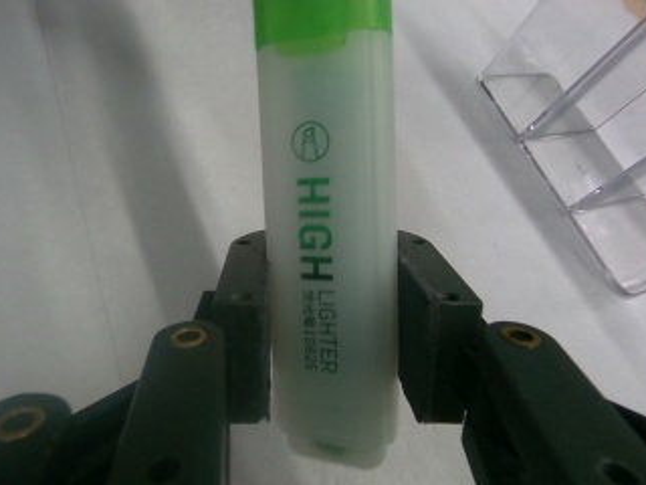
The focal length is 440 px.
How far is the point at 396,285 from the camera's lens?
0.088 metres

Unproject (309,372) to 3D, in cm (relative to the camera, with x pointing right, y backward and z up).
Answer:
(-0.3, -8.1, -2.4)

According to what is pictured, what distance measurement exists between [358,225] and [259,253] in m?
0.023

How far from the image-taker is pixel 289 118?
0.079 meters

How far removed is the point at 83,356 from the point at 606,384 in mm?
178

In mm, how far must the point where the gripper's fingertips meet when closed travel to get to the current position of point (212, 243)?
46

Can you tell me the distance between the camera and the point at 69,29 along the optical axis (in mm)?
161

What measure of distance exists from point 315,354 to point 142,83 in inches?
5.20

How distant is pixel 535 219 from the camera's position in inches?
7.83

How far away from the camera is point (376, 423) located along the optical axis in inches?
3.25

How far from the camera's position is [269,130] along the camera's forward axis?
0.267 feet

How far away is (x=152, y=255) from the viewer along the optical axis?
13.2 centimetres

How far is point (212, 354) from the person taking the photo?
0.210ft

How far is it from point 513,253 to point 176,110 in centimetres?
14.5

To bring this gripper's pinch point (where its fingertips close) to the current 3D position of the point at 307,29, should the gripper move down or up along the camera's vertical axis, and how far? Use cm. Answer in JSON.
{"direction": "up", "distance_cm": 4.3}

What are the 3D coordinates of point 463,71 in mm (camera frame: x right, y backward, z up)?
(73, -235, 89)

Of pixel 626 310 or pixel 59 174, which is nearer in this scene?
pixel 59 174

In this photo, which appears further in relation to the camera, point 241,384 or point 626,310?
point 626,310

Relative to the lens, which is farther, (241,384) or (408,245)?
(408,245)

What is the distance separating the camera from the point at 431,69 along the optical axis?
227 millimetres

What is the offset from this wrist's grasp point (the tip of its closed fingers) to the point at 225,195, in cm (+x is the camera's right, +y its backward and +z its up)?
(-3.4, -3.8, 2.3)

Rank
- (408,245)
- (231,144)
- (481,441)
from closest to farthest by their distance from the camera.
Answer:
(481,441) < (408,245) < (231,144)

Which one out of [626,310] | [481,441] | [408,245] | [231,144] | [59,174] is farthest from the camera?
[626,310]

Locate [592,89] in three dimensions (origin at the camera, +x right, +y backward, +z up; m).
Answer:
(0.113, -0.193, 0.064)

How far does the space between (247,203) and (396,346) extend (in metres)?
0.085

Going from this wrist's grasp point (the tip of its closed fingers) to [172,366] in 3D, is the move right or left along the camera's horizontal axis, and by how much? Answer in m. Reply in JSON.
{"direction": "left", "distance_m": 0.021}

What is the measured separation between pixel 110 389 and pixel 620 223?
22.5 centimetres
